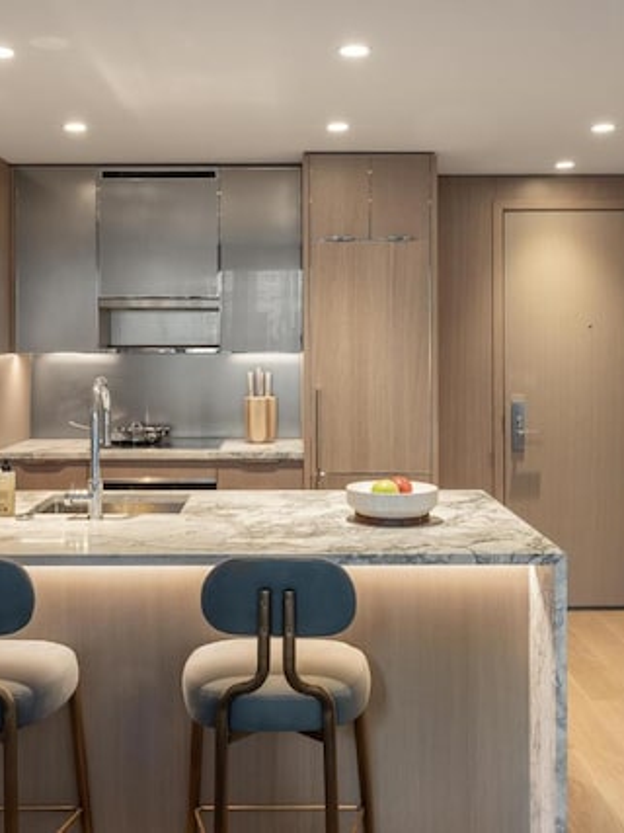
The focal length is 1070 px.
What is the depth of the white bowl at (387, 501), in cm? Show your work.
Opposite edges: (346, 499), (438, 499)
Actual size ≈ 26.7 cm
Apparent size = 438 − 346 = 92 px
Distance from the camera = focal length × actual size ÷ apparent size = 1070 × 26.7 ÷ 92 = 310.5 cm
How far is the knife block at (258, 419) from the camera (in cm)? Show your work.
Opposite edges: (260, 395), (260, 444)
Actual size ≈ 25.8 cm
Apparent size = 444 − 395 = 49 px
Distance from the camera = focal length × actual size ÷ apparent size = 1070 × 25.8 ÷ 49 = 563.4 cm
